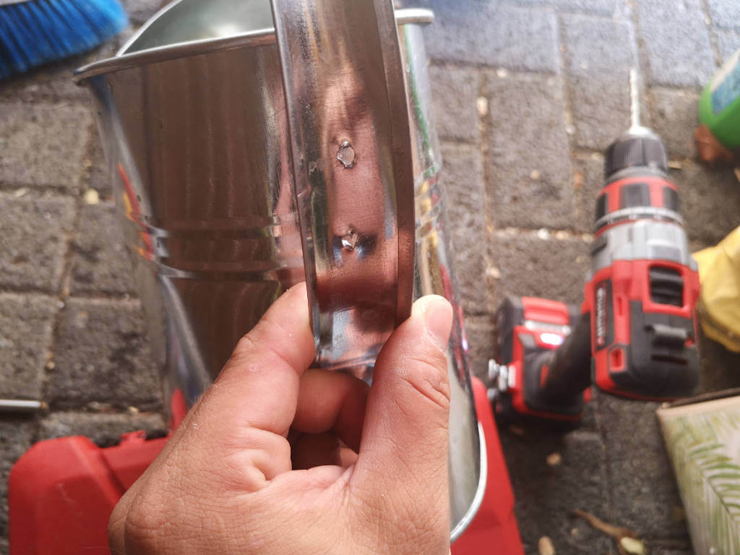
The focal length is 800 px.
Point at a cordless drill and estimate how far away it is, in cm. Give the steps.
Position in the image: (613, 304)
Endpoints: (551, 420), (665, 147)
Size in pixels = sqrt((665 - 551)**2 + (420 - 147)**2) = 296 px
Actual size ~ 20.0 cm
Depth = focal length * actual size / size in pixels = 800 * 20.0 / 296 = 54.1 cm
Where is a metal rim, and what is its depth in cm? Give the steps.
Position in the image: (212, 44)
Endpoints: (75, 71), (431, 11)
Size in pixels = sqrt((431 - 75)**2 + (71 - 11)**2) = 361 px
Actual size ~ 14.9 cm
Depth = focal length * actual size / size in pixels = 800 * 14.9 / 361 = 33.0 cm
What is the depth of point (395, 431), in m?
0.326
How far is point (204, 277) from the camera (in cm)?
38.1
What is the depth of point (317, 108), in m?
0.264
